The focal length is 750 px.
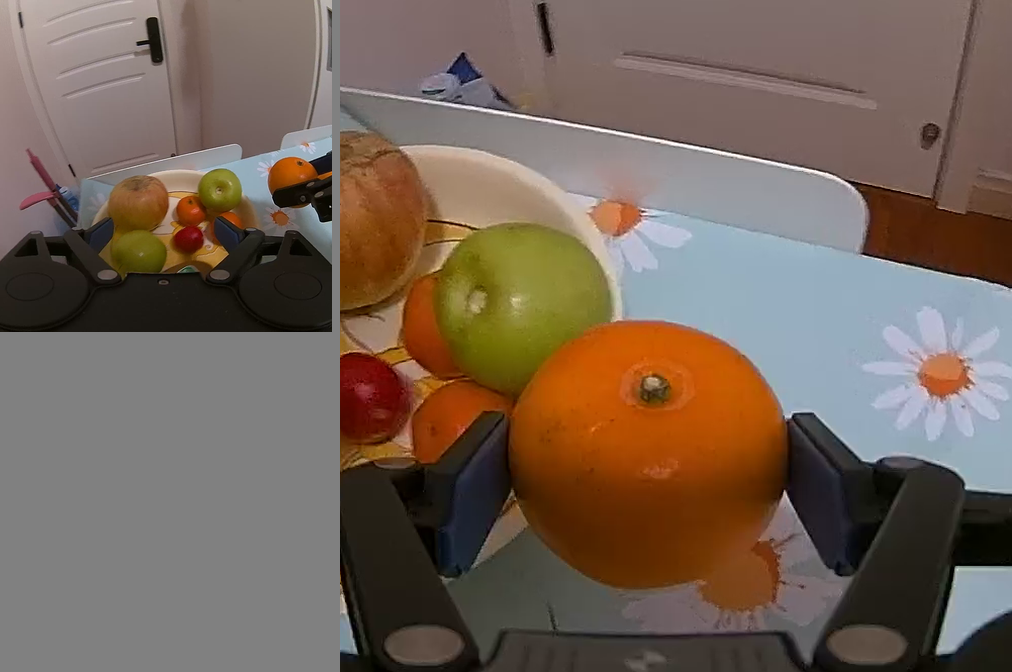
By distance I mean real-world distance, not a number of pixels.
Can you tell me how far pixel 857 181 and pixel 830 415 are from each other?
4.011 ft

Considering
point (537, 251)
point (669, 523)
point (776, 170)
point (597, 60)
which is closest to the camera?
point (669, 523)

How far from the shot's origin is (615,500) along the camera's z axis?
0.121 metres

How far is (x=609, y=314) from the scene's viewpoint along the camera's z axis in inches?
9.15

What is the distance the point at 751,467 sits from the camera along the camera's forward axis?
126 mm

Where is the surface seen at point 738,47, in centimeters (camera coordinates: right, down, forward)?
(11.2, -49.7, 124.0)

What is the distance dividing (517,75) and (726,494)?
142.5cm

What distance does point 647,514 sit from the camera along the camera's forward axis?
0.121 m

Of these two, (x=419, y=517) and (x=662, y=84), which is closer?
(x=419, y=517)

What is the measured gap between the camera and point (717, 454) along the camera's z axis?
123 millimetres

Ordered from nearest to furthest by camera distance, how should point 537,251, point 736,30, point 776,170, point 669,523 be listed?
point 669,523, point 537,251, point 776,170, point 736,30

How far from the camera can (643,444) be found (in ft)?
0.400

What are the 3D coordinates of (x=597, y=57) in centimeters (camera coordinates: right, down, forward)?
(-14.6, -52.6, 135.3)

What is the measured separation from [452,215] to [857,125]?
3.681 ft

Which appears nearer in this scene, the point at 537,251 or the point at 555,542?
the point at 555,542

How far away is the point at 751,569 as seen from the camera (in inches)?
8.96

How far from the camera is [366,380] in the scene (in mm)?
235

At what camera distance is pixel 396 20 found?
102.4 centimetres

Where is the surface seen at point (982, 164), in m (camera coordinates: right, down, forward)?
(0.557, -0.299, 1.260)

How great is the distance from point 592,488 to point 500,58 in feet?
4.471

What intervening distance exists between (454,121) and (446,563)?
0.848 ft

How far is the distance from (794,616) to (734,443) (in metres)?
0.118

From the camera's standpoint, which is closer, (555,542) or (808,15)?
(555,542)
